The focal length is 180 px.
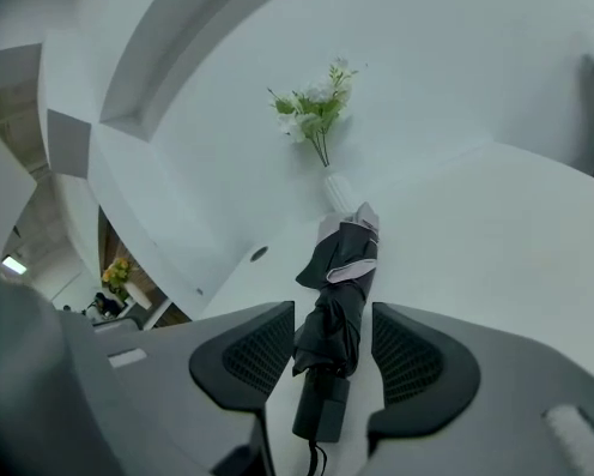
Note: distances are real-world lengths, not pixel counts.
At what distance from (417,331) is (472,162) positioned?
0.392 meters

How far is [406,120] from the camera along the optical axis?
0.293 metres

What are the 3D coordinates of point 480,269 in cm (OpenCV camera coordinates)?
(17.6, 3.7, 12.2)

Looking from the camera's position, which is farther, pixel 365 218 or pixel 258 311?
pixel 365 218

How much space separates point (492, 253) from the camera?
0.121m

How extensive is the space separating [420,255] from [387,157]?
0.275 meters

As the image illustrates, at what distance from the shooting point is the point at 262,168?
1.577 feet

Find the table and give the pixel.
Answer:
(510, 235)

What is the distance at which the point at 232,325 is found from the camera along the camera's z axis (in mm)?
76

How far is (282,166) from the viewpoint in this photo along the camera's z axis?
1.501 ft

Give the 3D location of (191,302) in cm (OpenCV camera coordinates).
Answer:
(-45.6, 27.9, 73.5)

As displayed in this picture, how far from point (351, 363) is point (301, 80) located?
49.3 cm

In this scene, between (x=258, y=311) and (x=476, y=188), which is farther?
(x=476, y=188)

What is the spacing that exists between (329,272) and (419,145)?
362 mm

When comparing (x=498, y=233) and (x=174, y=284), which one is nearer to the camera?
(x=498, y=233)

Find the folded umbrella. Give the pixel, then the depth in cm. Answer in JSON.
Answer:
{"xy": [335, 284], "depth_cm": 17.9}

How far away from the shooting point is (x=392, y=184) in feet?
1.261

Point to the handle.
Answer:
(322, 404)

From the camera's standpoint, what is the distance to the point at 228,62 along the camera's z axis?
0.337 meters

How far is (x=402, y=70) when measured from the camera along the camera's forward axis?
0.235 meters
